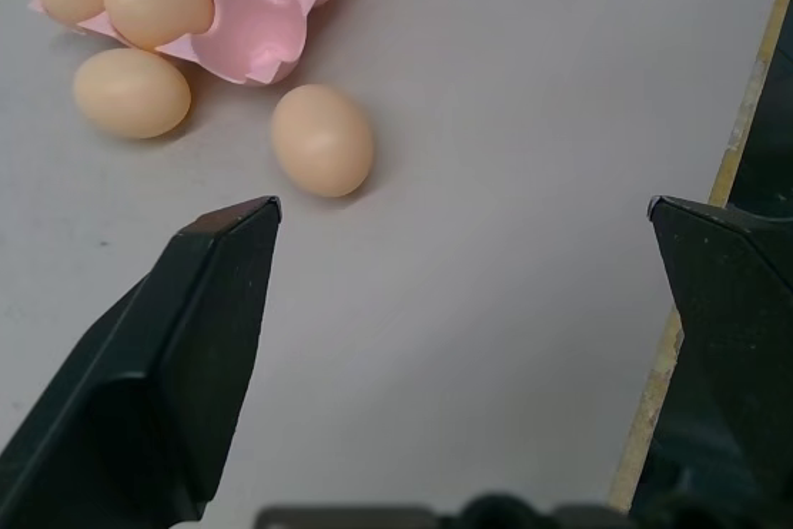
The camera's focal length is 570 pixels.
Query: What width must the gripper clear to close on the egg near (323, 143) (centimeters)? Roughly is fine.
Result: 4
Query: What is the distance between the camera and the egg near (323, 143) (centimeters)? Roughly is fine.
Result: 21
